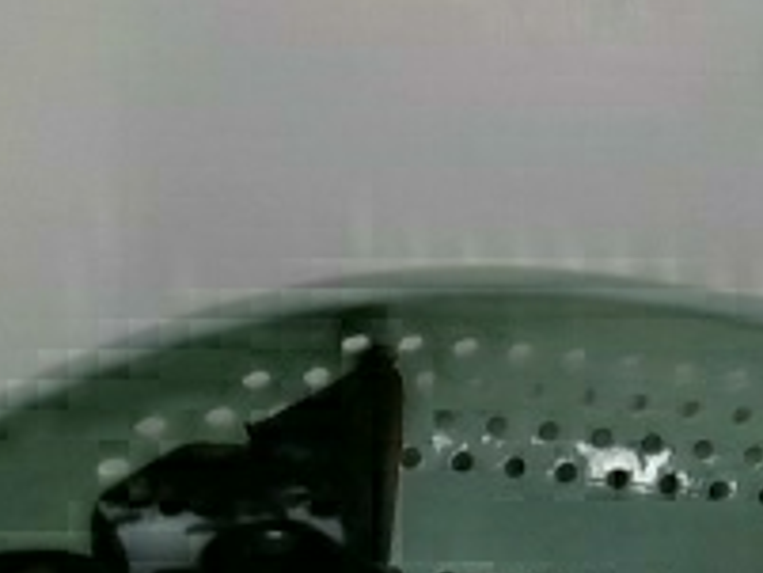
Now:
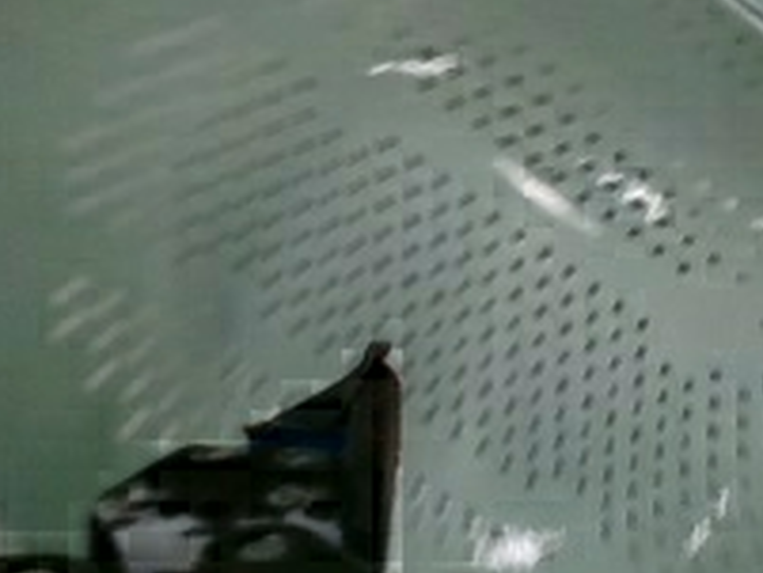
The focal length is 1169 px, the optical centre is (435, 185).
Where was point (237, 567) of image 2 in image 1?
on the gripper
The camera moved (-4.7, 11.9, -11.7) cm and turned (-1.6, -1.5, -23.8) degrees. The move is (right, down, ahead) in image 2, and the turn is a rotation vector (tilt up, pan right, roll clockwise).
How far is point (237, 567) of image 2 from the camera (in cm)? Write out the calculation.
In image 1: it moves with the camera, so can't triangulate
Depth by eye ≈ 9.8 cm
